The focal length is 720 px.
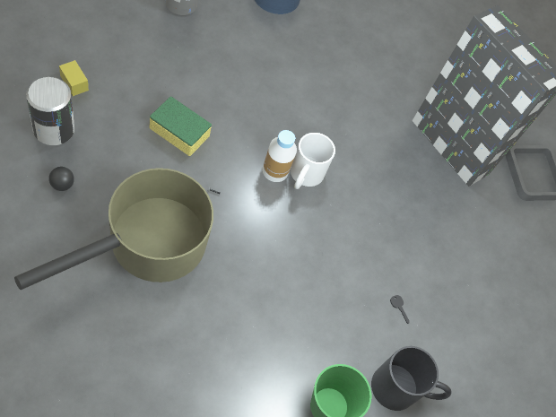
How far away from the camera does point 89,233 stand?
1.23m

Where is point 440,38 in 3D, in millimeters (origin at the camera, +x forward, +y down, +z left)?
(1612, -375, -358)

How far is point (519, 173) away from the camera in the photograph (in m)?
1.44

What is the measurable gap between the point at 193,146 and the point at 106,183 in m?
0.17

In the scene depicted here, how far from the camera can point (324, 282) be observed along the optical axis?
4.147 feet

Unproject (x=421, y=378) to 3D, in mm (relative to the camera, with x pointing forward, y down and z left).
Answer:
(1174, 278, -234)

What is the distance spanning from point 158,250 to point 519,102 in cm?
65.9

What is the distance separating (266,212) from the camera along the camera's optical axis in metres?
1.31

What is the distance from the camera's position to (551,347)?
1286 millimetres

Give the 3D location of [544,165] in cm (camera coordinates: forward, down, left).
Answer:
(148.4, -8.7, -54.1)

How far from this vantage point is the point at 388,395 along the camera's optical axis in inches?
44.65

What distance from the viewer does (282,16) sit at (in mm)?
1557

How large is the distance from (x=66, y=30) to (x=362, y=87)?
23.94 inches

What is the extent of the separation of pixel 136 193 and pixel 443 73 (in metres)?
0.60

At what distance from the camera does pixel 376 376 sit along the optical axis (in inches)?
46.09

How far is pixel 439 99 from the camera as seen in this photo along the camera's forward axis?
138.5 centimetres

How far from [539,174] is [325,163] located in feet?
1.56

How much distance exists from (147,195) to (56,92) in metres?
0.23
